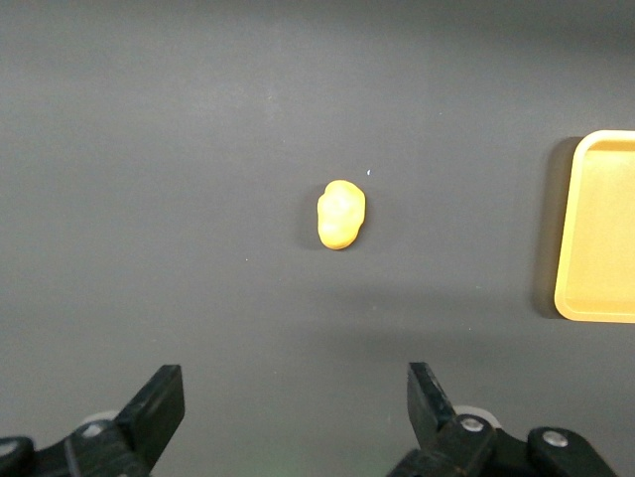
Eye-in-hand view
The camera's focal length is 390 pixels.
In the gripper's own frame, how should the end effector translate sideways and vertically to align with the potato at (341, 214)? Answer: 3.8 cm to the right and 6.9 cm up.
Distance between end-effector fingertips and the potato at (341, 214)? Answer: About 35.8 cm.
